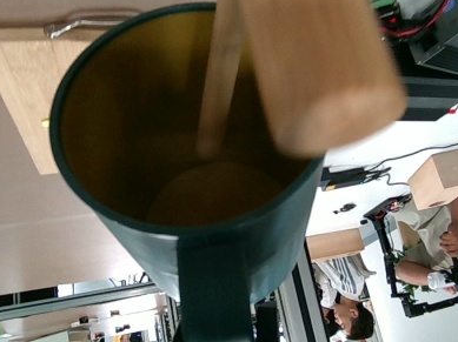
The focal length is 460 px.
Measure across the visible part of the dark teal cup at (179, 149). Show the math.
True size ≈ 9.8 cm
Edge pixels: (101, 38), (276, 286)
Apparent size = √((276 − 101)² + (286 − 38)²) = 304 px
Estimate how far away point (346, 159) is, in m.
1.033
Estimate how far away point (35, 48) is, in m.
0.442
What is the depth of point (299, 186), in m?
0.117
